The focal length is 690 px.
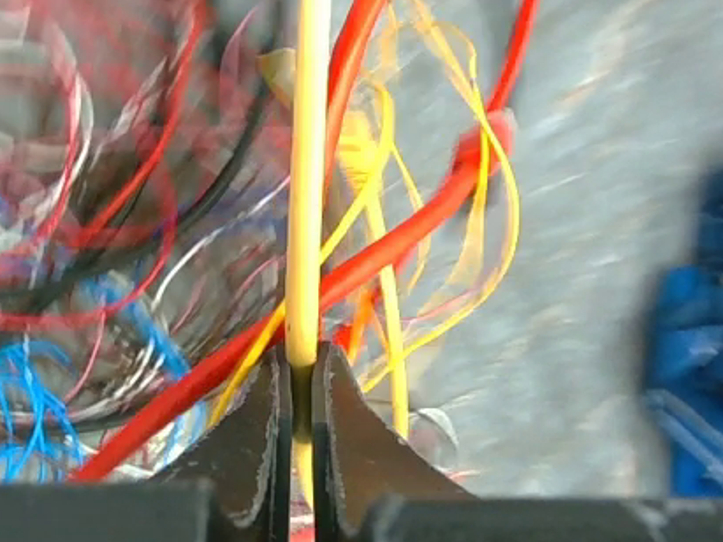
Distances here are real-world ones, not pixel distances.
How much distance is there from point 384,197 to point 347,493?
0.996ft

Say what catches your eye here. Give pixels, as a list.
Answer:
- yellow cable [312, 117]
- red cable [356, 36]

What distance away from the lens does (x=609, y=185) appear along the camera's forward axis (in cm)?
46.8

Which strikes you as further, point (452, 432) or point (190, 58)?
point (452, 432)

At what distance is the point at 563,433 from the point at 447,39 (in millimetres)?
244

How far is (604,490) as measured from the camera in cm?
43.5

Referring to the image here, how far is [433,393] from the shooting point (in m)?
0.375

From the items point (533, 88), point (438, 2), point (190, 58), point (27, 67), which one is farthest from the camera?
point (533, 88)

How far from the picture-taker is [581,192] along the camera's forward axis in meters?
0.453

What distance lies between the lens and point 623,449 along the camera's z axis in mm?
447

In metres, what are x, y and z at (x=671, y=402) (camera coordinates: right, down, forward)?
(0.195, 0.083, 0.447)

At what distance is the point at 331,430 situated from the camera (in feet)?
0.311

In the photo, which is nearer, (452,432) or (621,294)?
(452,432)

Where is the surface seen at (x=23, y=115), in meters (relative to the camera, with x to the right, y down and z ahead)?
(-0.139, -0.064, 0.274)

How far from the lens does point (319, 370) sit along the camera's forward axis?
4.86 inches

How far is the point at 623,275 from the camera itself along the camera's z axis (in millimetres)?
465

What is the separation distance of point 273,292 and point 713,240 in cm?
33.4

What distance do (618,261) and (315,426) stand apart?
406 millimetres
